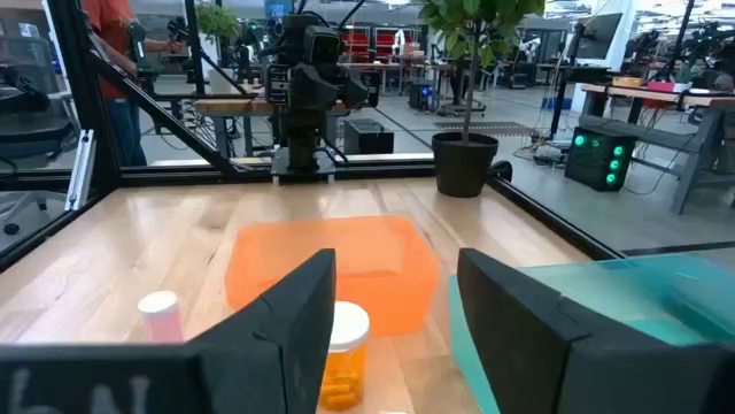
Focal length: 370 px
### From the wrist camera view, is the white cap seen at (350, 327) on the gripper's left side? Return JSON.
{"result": true}

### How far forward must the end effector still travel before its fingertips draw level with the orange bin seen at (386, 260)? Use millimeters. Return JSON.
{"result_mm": 298}

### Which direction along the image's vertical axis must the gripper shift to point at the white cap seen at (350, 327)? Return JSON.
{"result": "down"}

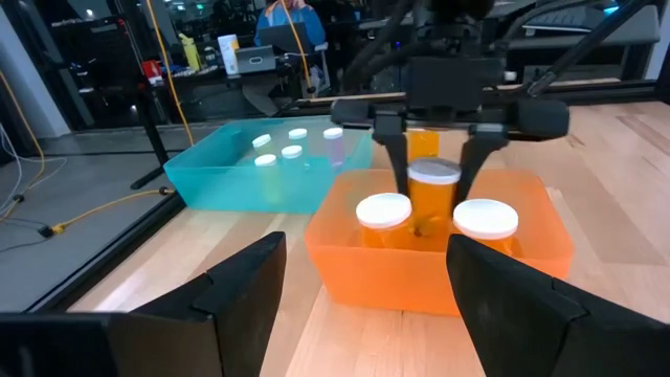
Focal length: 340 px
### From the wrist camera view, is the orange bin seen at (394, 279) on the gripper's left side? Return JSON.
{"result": false}

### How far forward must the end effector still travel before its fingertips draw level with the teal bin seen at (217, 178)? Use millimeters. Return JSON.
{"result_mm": 309}

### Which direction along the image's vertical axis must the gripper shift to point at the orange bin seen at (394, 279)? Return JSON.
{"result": "down"}

